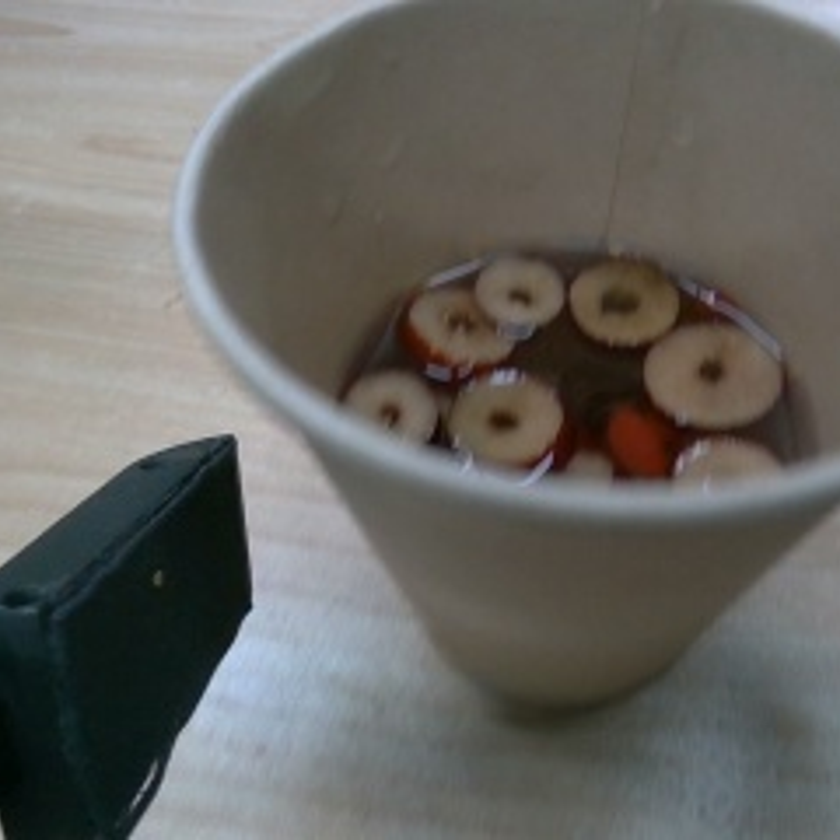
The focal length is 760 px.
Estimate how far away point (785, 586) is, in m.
0.132
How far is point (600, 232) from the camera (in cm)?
11.7
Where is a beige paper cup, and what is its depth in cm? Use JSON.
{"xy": [687, 131], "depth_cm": 10.3}
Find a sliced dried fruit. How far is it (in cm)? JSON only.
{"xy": [715, 376], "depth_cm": 10.5}
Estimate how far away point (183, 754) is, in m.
0.118
